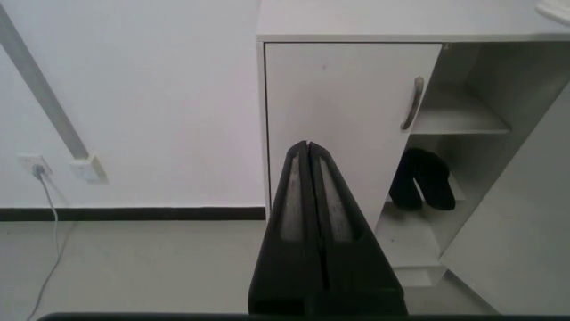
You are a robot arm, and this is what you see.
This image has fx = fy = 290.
Question: Say the depth of the point at x=422, y=86.
Answer: 0.40 m.

Question: Say the depth of the point at x=427, y=75.
Answer: 0.39 m.

Question: Say the depth of the point at x=455, y=74.
Answer: 0.67 m.

Question: Say the depth of the bottom board at x=419, y=236.
Answer: 0.83 m.

Question: Say the depth of the point at x=538, y=295.
Answer: 0.58 m.

Question: Say the depth of the point at x=345, y=106.
Answer: 0.42 m.

Question: Distance of the point at x=77, y=58 from camera < 1 m?
Answer: Yep.

Question: I'm checking: the point at x=337, y=112 further than 0.7 m from the camera?
Answer: Nope.

